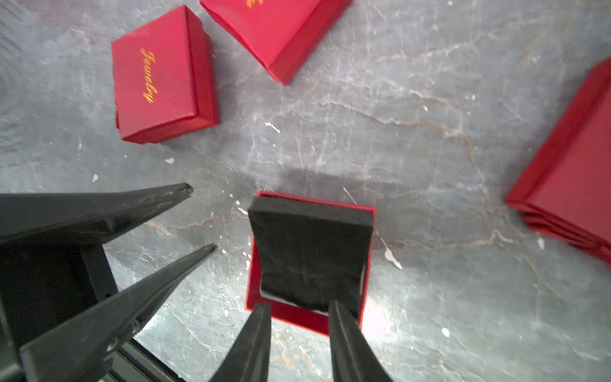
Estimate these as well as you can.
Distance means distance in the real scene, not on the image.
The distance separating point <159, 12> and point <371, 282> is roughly 316 mm.
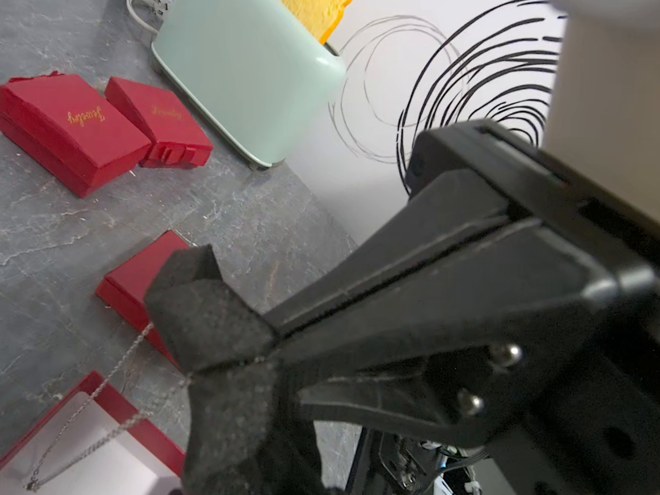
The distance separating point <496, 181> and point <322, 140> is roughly 599 mm.
